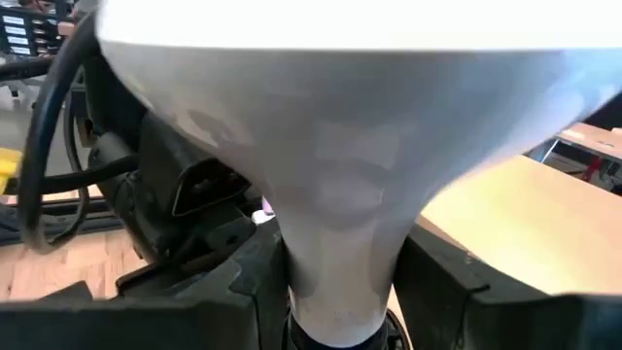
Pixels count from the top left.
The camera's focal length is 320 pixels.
Which is nearer in depth, point (590, 309) or point (413, 299)? Answer: Point (590, 309), I think.
Find the distance between point (105, 96) and the camera. Answer: 161 mm.
Find the depth of point (161, 223). Answer: Maybe 156 mm.
